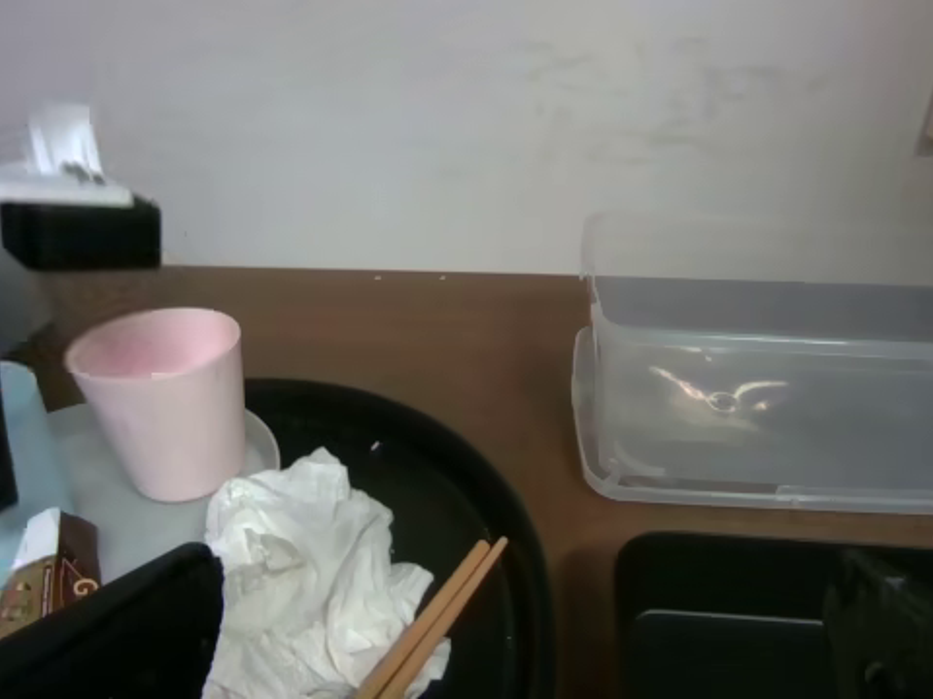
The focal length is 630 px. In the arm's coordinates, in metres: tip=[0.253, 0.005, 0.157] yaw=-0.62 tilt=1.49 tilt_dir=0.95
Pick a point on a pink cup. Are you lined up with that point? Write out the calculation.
Pink cup: at (189, 404)
Going straight down, the gripper lands: below the picture
Offset right in the picture ~ -0.157 m
Offset up in the picture ~ 0.180 m
Picture right, in the arm's axes = (cos(yaw), sin(yaw)) = (cos(-0.62), sin(-0.62)) = (0.814, -0.581)
Picture up, in the arm's axes = (-sin(yaw), cos(yaw)) = (0.581, 0.814)
Move = offset right * picture right + offset up * picture up = -0.157 * (0.814, -0.581) + 0.180 * (0.581, 0.814) = (-0.023, 0.238) m
Goal = tip + move = (0.253, 0.005) + (-0.023, 0.238) = (0.230, 0.243) m
Distance to move = sqrt((-0.023)**2 + 0.238**2) = 0.239 m
Lined up (within 0.02 m)? 0.239 >= 0.02, so no
